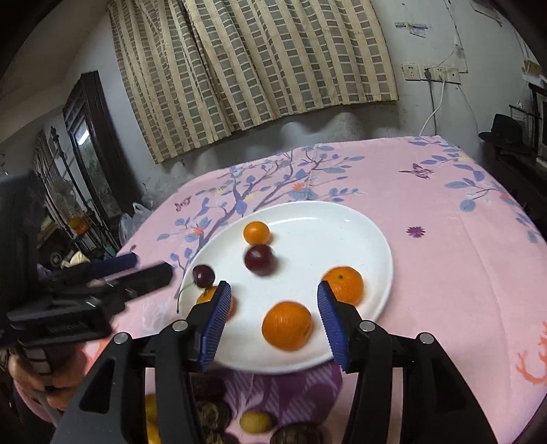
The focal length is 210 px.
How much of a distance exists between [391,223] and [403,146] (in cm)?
32.4

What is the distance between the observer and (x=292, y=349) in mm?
163

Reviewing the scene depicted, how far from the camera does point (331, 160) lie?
1.599 ft

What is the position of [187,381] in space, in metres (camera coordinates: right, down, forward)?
(-0.028, 0.048, 0.051)

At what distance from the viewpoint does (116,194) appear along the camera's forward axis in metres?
1.256

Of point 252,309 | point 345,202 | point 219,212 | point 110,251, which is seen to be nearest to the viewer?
point 252,309

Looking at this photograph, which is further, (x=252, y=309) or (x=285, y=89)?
(x=285, y=89)

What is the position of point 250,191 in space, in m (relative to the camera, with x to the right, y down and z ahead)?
(-0.055, -0.095, 0.476)

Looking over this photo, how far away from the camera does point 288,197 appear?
0.410 metres

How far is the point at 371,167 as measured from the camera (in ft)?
1.352

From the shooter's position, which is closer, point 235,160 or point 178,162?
point 235,160

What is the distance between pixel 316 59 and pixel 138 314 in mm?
1075

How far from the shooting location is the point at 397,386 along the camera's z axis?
115 mm

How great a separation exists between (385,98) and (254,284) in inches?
34.57

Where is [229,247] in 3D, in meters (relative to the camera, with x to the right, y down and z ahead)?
(-0.071, 0.023, 0.321)

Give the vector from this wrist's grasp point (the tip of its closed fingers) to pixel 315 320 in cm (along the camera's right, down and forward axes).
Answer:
(3.9, 5.0, 6.4)

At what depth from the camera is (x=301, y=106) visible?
0.802 m

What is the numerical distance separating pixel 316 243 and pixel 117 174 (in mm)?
1620

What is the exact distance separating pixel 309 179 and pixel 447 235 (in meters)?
0.295

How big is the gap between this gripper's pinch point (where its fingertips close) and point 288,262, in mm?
144

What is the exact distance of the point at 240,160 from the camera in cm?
112.3

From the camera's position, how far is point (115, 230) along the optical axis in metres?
1.537

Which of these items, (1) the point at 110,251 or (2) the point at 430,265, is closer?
(2) the point at 430,265

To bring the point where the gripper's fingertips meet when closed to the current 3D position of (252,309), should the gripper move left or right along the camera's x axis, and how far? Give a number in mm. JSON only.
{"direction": "left", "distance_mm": 26}

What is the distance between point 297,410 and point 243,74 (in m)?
1.037

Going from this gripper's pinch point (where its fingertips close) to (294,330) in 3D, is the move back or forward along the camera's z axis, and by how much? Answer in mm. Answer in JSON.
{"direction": "forward", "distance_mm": 27}

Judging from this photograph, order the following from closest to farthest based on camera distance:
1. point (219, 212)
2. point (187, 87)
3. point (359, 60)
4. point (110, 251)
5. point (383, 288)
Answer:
point (383, 288) < point (219, 212) < point (359, 60) < point (187, 87) < point (110, 251)
